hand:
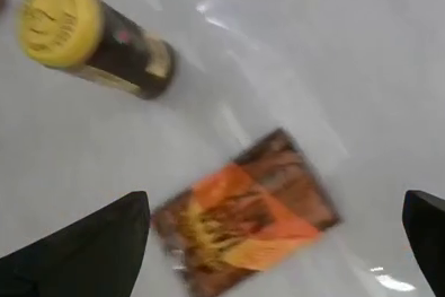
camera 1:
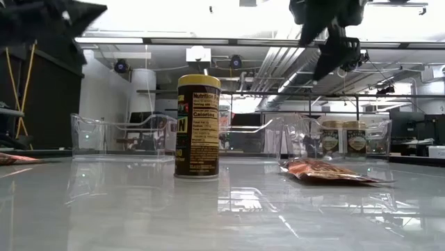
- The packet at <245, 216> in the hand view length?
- 12.6 centimetres.
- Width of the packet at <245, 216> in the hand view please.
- 7.8 centimetres.
